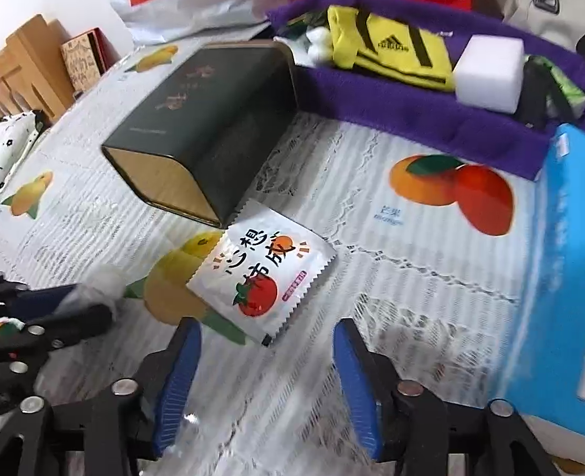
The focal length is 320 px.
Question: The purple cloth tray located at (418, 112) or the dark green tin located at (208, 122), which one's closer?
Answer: dark green tin

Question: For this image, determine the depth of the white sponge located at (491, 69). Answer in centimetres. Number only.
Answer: 18.2

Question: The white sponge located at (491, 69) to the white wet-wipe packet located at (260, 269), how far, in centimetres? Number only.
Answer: 21.8

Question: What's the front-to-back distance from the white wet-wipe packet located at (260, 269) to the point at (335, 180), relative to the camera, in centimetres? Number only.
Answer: 2.8

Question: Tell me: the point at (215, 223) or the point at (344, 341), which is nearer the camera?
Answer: point at (344, 341)

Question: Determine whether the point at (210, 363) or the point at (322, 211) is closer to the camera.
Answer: point at (210, 363)

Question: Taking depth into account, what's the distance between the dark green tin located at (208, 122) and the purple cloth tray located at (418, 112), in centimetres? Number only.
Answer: 13.1

